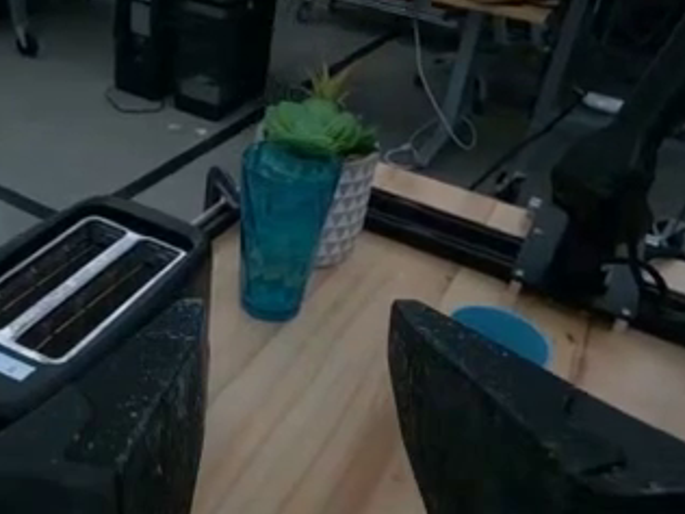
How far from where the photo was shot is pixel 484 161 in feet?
10.517

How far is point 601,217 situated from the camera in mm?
738

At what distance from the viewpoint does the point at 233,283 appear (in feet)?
2.381

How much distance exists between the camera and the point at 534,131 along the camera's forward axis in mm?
3068

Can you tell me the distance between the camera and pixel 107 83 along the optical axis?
10.748ft

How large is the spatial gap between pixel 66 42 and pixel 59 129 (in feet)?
3.628

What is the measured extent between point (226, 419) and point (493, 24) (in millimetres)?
2882

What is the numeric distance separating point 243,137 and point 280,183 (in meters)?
2.466

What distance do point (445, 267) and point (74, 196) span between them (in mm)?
1905

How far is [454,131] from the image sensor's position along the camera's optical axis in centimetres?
330.7

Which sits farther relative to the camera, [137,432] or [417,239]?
[417,239]

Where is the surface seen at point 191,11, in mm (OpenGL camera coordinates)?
(-665, 1082, -2987)

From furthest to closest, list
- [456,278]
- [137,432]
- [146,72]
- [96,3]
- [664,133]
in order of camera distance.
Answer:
[96,3], [146,72], [456,278], [664,133], [137,432]

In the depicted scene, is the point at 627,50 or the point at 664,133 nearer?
the point at 664,133

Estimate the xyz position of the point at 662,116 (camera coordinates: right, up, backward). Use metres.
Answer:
(0.301, 0.135, -0.705)

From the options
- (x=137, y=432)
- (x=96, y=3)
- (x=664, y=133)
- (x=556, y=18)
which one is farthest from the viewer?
(x=96, y=3)

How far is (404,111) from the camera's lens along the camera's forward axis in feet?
11.480

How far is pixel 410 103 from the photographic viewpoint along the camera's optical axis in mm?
3630

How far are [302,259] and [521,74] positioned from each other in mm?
3410

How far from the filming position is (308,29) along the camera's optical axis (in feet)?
14.522

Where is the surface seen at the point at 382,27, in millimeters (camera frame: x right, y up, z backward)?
(261, 1552, -4732)

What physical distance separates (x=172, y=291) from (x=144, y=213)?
8.4cm

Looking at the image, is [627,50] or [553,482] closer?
[553,482]
